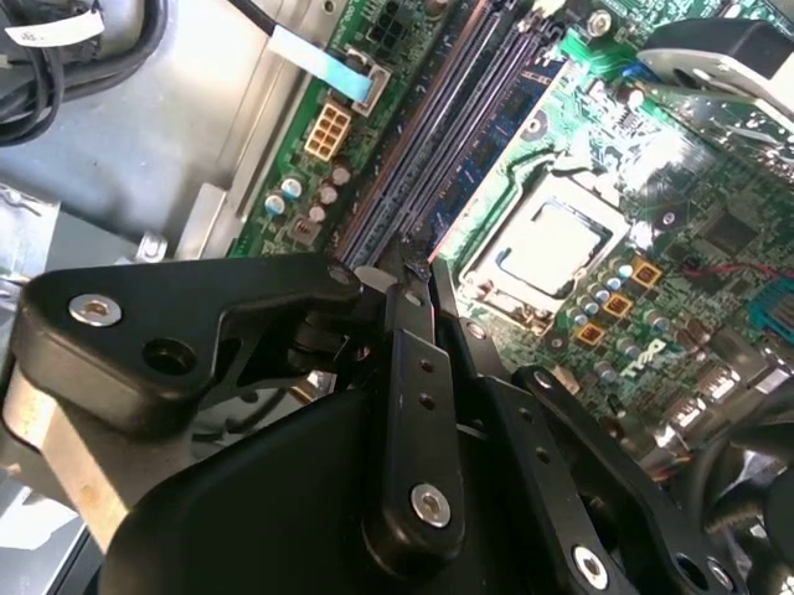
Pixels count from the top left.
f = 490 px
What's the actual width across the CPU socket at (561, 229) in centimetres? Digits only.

6.6

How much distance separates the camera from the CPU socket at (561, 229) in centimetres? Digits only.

20.7

